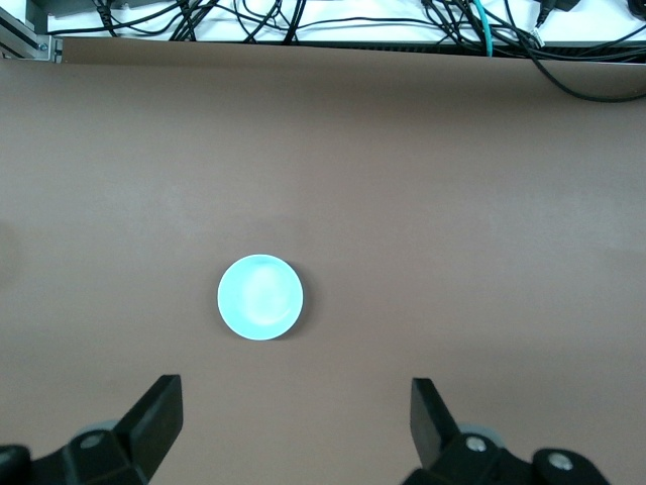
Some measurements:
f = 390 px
the depth at the blue bowl?
58.5 centimeters

I'm curious how wide the blue bowl is.
12.3 centimeters

